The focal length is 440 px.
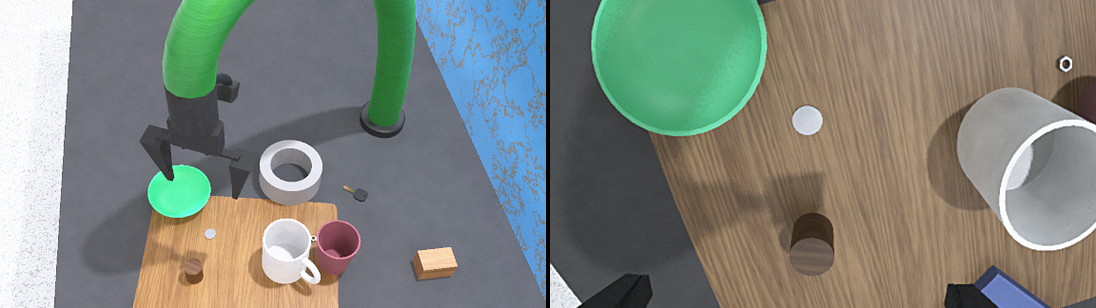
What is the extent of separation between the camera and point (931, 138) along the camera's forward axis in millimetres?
292

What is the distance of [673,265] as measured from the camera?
32.6cm

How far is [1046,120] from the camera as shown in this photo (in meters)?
0.208

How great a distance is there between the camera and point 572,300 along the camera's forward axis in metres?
1.216

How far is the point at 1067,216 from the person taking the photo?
9.58 inches

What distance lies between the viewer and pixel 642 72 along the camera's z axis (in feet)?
0.890

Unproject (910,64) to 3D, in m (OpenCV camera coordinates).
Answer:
(0.055, -0.057, 0.276)

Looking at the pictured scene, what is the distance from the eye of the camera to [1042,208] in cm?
26.4

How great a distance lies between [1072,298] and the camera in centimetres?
33.8

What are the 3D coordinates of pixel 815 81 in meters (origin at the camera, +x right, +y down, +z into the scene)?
(-0.005, -0.046, 0.280)

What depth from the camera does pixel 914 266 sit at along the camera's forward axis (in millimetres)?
325
